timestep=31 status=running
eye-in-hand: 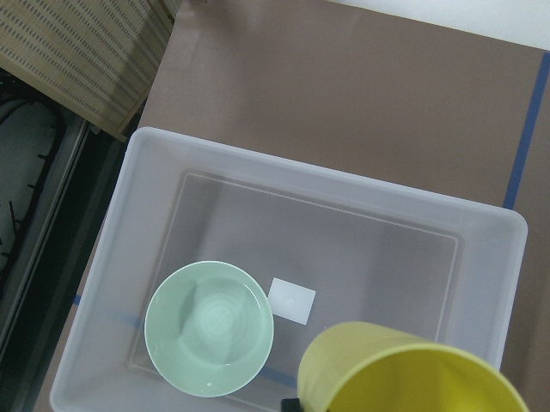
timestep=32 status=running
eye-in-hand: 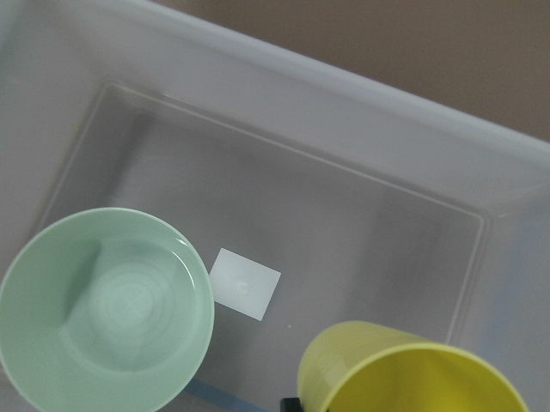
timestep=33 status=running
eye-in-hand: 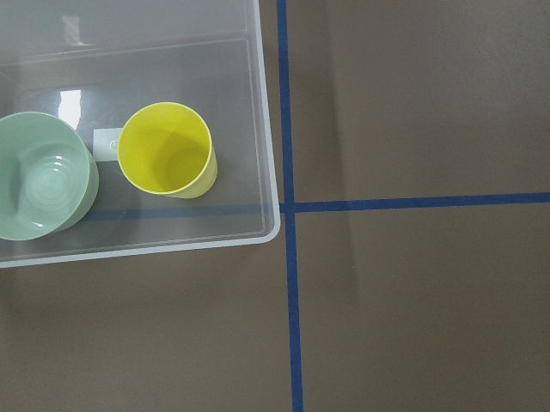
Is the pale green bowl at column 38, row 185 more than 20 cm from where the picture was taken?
yep

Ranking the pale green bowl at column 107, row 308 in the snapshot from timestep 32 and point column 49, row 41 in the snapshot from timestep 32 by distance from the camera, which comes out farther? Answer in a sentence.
In terms of distance to the camera, between the pale green bowl at column 107, row 308 in the snapshot from timestep 32 and point column 49, row 41 in the snapshot from timestep 32 the larger belongs to the pale green bowl at column 107, row 308 in the snapshot from timestep 32.

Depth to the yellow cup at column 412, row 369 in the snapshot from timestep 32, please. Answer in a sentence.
Seen from the camera, the yellow cup at column 412, row 369 in the snapshot from timestep 32 lies at a depth of 20.1 cm.

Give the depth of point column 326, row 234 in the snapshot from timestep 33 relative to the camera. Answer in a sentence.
Measured from the camera, point column 326, row 234 in the snapshot from timestep 33 is 39.0 cm away.

